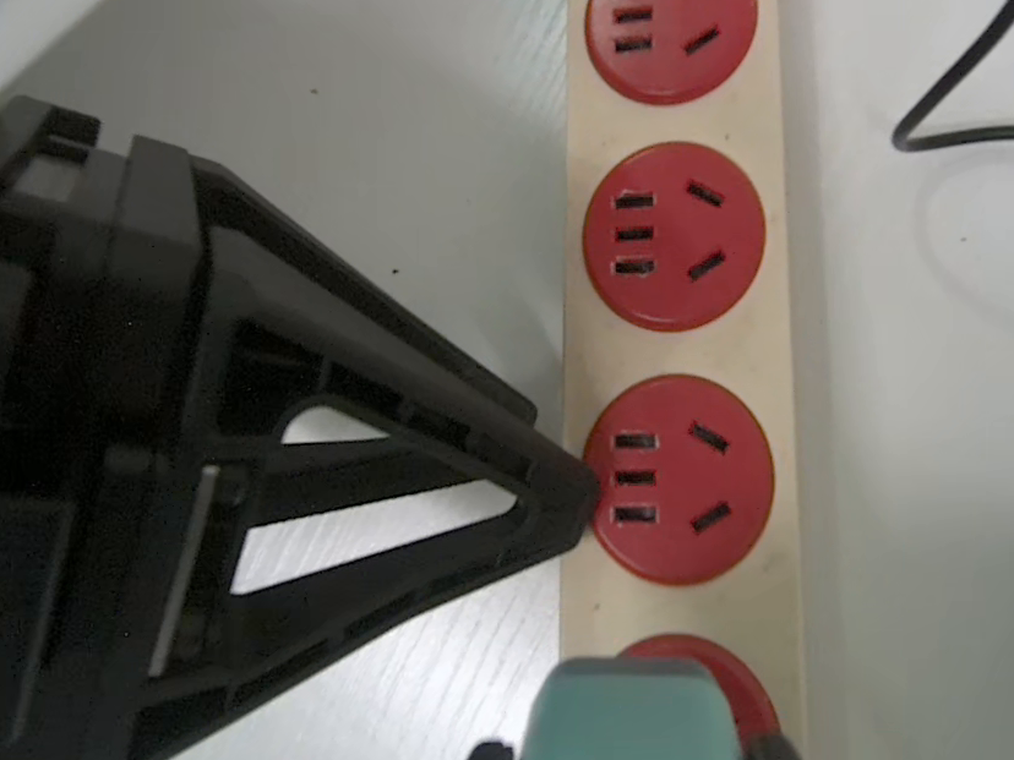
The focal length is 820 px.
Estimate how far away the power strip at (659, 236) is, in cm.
17.0
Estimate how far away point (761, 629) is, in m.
0.155
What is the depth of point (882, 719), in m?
0.173
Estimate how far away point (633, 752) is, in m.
0.077
